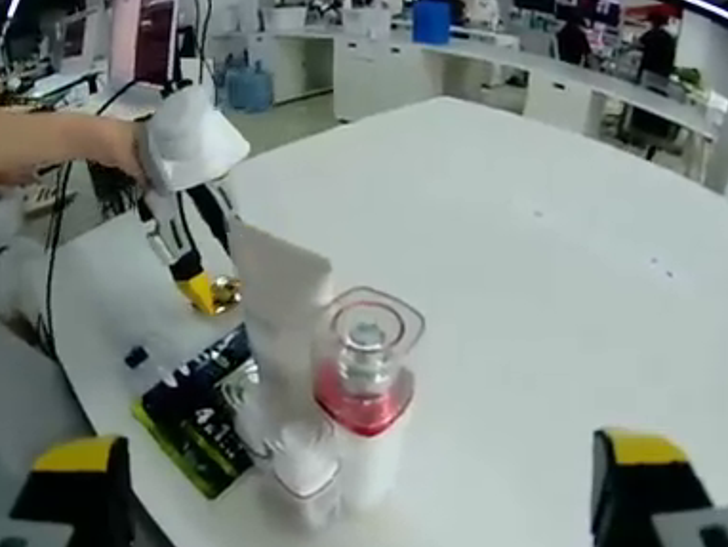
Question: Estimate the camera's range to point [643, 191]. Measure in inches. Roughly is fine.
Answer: It's 26 inches away.

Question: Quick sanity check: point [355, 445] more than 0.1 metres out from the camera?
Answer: yes

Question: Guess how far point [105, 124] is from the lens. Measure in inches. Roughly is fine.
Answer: 11 inches.

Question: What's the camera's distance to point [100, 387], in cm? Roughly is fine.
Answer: That's 29 centimetres.

